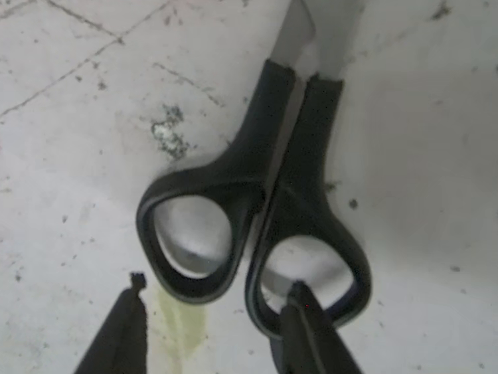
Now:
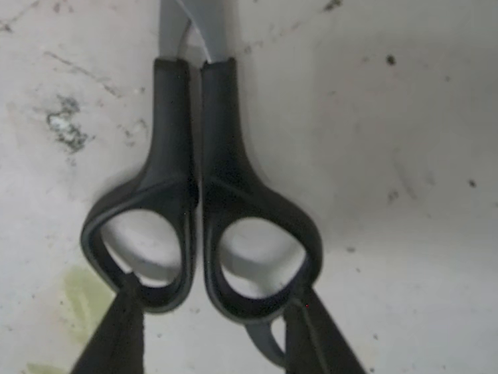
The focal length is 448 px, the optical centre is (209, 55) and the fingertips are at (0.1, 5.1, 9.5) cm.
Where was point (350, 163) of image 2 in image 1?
[454, 176]
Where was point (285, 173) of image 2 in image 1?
[377, 186]
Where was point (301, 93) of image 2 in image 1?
[404, 101]
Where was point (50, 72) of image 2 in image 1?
[157, 82]
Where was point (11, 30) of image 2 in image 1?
[123, 43]
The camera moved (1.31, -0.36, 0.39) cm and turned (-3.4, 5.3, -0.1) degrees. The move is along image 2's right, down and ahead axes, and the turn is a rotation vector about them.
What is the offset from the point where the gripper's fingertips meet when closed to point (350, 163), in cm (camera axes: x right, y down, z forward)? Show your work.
Same point in image 1: (454, 176)
Lens distortion: small
With the camera's turn undone = (454, 176) rotated by (3.4, -5.3, 0.1) degrees = (400, 144)
Parallax in x = 400 - 350 = 50 px
Pixels from centre = 400 - 209 = 191 px
Depth = (focal length · move right - pixels from centre · move ahead) / parallax = (448 · 1.31 - 191 · 0.39) / 50 = (586.88 - 74.49) / 50 = 512.39 / 50 = 10.2 cm
Right of the camera ≈ 3.2 cm
Down from the camera ≈ 2.3 cm
Offset = (right, down, depth) - fingertips = (3.2, 2.3, 10.2) - (0.1, 5.1, 9.5) = (3.1, -2.8, 0.7) cm
Between the fingers? no
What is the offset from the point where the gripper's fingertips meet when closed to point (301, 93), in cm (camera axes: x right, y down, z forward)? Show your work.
Same point in image 1: (404, 101)
Lens distortion: small
With the camera's turn undone = (404, 101) rotated by (3.4, -5.3, 0.1) degrees = (356, 73)
Parallax in x = 356 - 301 = 55 px
Pixels from centre = 356 - 209 = 147 px
Depth = (focal length · move right - pixels from centre · move ahead) / parallax = (448 · 1.31 - 147 · 0.39) / 55 = (586.88 - 57.33) / 55 = 529.55 / 55 = 9.6 cm
Right of the camera = (x - centre x) · depth / focal length = (301 - 209) · 9.6 / 448 = 2.0 cm
Down from the camera = (y - centre y) · depth / focal length = (93 - 55) · 9.6 / 448 = 0.8 cm
Offset = (right, down, depth) - fingertips = (2.0, 0.8, 9.6) - (0.1, 5.1, 9.5) = (1.9, -4.3, 0.1) cm
Between the fingers? no
